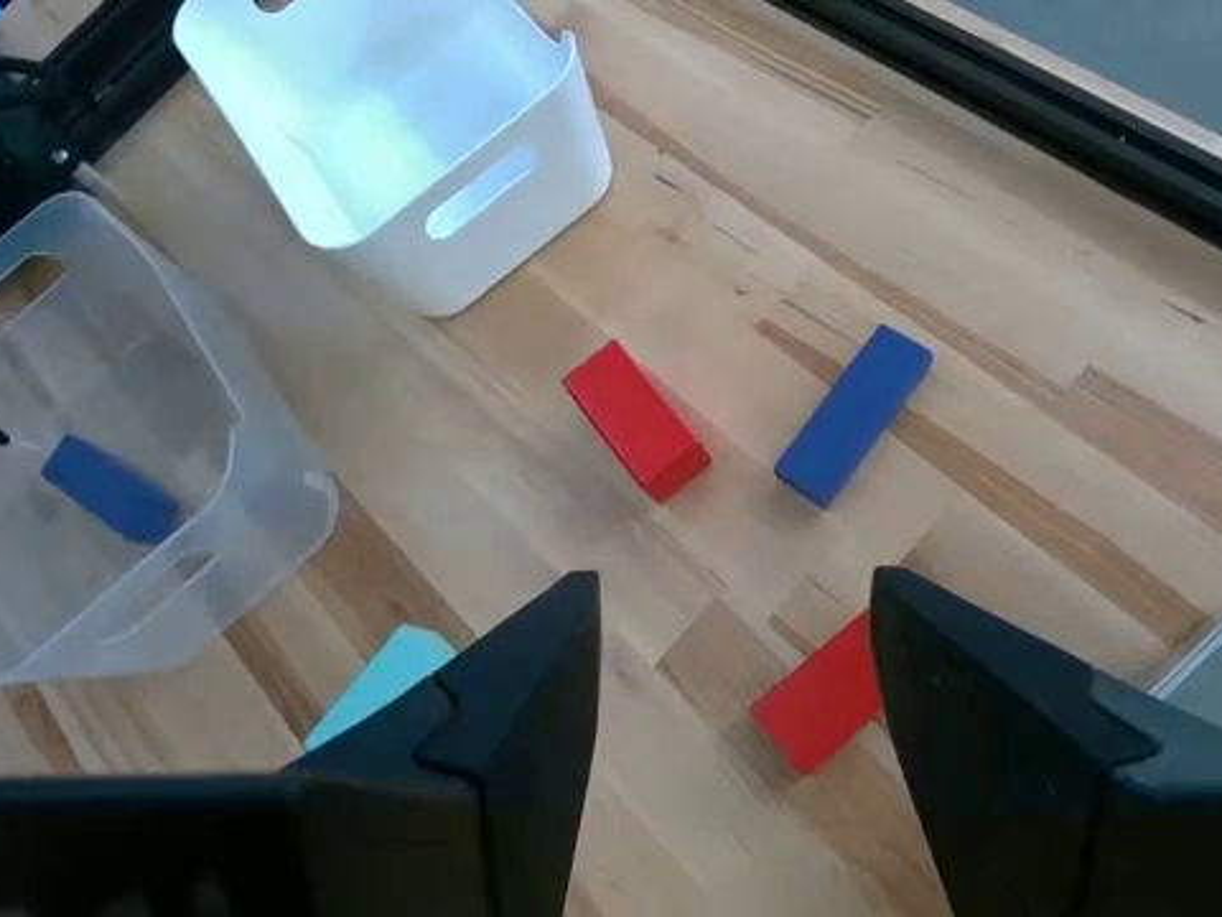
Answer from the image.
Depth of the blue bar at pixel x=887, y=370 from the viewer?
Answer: roughly 33.1 cm
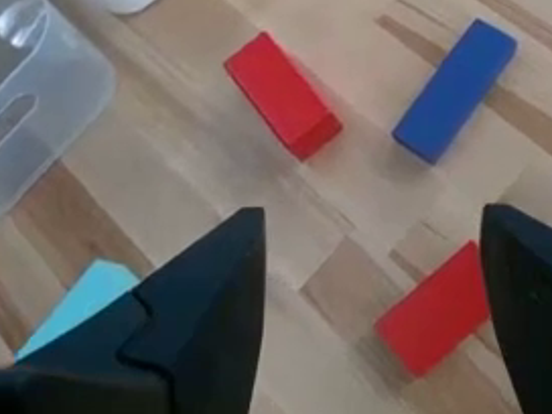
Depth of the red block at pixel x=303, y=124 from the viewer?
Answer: roughly 32.6 cm
